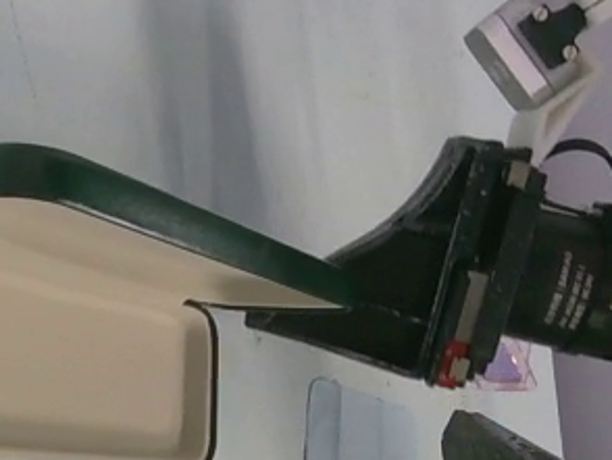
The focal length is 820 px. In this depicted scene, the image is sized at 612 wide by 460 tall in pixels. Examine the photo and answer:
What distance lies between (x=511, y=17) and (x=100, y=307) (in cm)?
19.5

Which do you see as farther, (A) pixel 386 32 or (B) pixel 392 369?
(A) pixel 386 32

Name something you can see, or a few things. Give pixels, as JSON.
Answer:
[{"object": "sunglasses", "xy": [504, 369]}]

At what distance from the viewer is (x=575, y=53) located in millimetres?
337

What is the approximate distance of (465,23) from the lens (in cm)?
74.2

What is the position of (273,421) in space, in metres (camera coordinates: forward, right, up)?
(0.392, -0.016, -0.094)

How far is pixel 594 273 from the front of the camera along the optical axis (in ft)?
1.085

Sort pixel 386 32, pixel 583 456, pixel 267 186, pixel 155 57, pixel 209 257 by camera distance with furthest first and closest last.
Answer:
1. pixel 583 456
2. pixel 386 32
3. pixel 267 186
4. pixel 155 57
5. pixel 209 257

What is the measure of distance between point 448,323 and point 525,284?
0.033m

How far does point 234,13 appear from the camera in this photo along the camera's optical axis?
1.369ft

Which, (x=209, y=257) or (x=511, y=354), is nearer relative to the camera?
(x=209, y=257)

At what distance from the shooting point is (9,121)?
0.910 ft

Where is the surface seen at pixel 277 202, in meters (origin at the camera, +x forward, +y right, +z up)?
(0.425, -0.015, 0.013)

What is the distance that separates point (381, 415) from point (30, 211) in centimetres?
33.8

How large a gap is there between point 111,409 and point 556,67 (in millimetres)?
217

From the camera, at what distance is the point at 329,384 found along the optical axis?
44.6cm

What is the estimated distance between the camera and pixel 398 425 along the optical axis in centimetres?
51.2

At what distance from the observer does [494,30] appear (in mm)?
336
